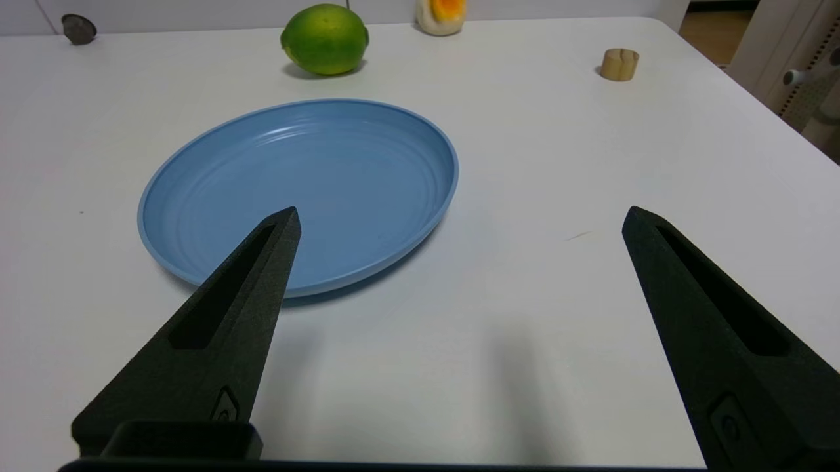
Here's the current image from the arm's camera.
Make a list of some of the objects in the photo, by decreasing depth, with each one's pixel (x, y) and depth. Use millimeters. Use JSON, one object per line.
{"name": "dark grey round object", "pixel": [79, 30], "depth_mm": 531}
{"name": "small wooden cylinder", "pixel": [618, 64], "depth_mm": 408}
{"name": "green lime", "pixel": [326, 39], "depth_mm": 405}
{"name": "blue plate", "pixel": [367, 181], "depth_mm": 300}

